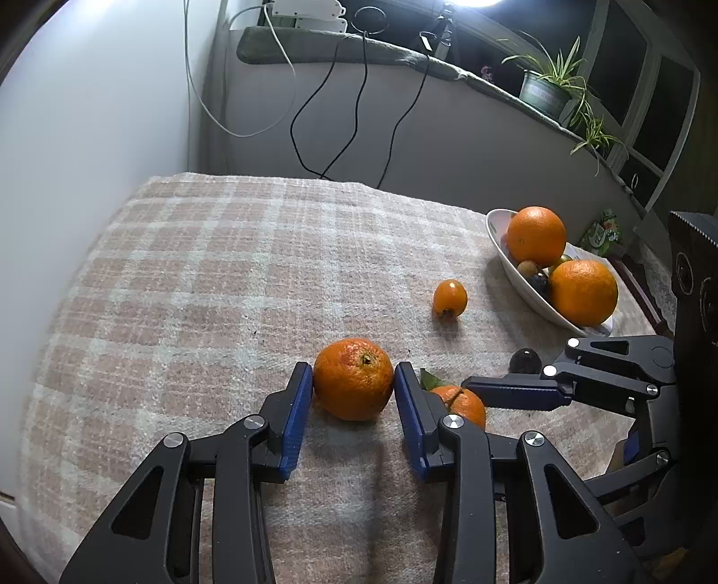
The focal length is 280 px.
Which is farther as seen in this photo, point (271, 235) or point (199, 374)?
point (271, 235)

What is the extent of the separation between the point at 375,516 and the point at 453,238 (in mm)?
244

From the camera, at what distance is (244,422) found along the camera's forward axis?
76 millimetres

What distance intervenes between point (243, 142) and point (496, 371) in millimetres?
555

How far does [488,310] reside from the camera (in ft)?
0.66

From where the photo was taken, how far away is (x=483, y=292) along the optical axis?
0.21 meters

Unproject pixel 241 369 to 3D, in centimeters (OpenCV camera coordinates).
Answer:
(-5.7, 3.6, 12.8)

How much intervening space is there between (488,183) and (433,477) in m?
0.69

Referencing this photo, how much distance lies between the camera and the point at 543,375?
11.0 cm

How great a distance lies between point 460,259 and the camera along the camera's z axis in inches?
9.40

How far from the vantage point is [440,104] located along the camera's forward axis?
0.43m

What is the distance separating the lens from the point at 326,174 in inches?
20.65

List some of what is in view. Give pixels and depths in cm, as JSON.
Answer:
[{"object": "checked cloth", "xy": [189, 288], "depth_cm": 15.1}, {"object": "bare mandarin", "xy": [353, 380], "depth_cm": 11.0}]

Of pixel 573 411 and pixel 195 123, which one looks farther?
pixel 195 123

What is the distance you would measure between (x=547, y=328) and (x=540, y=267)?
5.6cm

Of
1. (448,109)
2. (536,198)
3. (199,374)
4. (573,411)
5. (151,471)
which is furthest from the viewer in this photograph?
(536,198)

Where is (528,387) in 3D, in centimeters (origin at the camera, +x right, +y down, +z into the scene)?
(8.4, 4.3, 10.9)

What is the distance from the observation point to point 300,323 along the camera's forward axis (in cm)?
15.6
